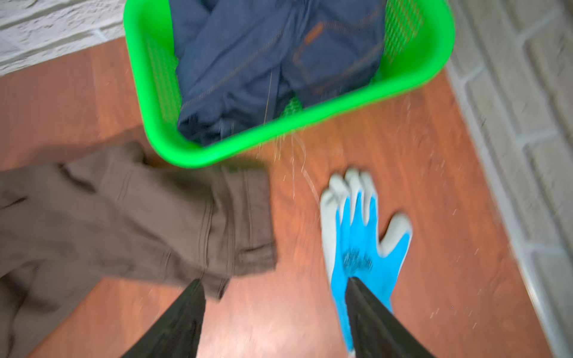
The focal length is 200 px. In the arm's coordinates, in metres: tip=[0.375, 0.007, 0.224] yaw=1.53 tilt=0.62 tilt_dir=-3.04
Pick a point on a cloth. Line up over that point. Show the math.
Cloth: pixel (257, 51)
Spot straight below the gripper: (294, 235)
Offset right in the image ≈ -0.052 m
Offset up in the image ≈ 0.252 m
Image right, in the arm's axes = (cos(yaw), sin(yaw)) = (cos(1.53), sin(1.53)) = (0.041, 0.999)
Image up, in the arm's axes = (-sin(yaw), cos(yaw)) = (-0.999, 0.041)
Move = offset right × image right + offset up × image up = -0.052 × (0.041, 0.999) + 0.252 × (-0.999, 0.041) = (-0.254, -0.042) m
Goal = tip + move = (0.375, 0.007) + (-0.254, -0.042) = (0.121, -0.035) m
Distance to move = √((-0.254)² + (-0.042)²) = 0.257 m
Lined up already (within 0.02 m)? 0.257 ≥ 0.02, so no
